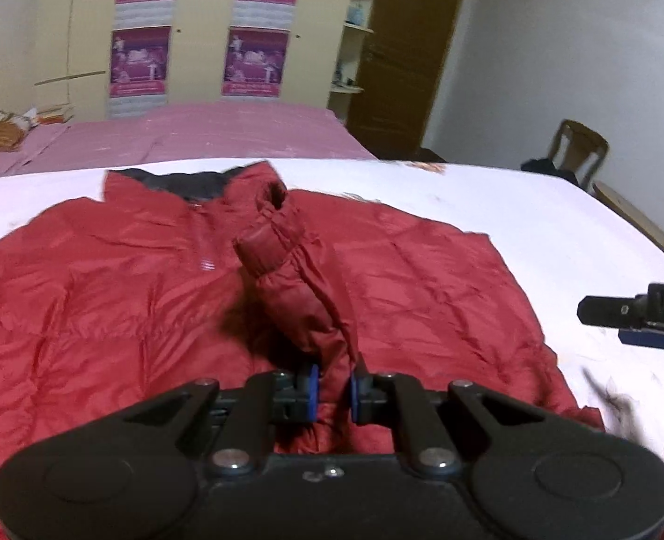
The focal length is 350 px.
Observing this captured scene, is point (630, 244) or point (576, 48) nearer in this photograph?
point (630, 244)

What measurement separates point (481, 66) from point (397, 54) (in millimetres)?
685

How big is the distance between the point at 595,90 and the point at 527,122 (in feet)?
2.02

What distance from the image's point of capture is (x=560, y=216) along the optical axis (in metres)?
0.49

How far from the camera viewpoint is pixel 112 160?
97.2 cm

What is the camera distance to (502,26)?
6.454ft

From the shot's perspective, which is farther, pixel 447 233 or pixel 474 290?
pixel 447 233

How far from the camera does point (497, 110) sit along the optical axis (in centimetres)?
224.8

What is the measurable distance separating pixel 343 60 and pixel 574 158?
69.67 inches

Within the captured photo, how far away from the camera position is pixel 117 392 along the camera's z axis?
0.450ft

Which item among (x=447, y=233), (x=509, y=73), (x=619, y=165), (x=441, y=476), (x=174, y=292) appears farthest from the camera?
(x=509, y=73)

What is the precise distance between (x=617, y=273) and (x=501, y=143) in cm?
230.1

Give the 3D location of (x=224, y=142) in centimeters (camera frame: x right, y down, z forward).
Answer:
(-38.8, -45.7, 116.2)

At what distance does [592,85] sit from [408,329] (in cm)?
226.9

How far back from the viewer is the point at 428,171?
0.50 metres

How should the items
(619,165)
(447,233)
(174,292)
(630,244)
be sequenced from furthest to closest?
(619,165) > (630,244) > (447,233) > (174,292)

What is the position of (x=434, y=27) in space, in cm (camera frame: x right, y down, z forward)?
(83.2, -199.6, 229.3)

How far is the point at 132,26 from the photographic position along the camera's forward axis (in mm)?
1410

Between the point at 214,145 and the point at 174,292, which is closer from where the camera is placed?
the point at 174,292

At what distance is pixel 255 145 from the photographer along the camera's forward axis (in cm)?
117.9

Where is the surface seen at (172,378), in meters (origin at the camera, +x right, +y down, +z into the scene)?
(-0.074, 0.050, 0.146)

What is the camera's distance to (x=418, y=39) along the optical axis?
234.4 cm

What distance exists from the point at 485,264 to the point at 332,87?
2297 millimetres
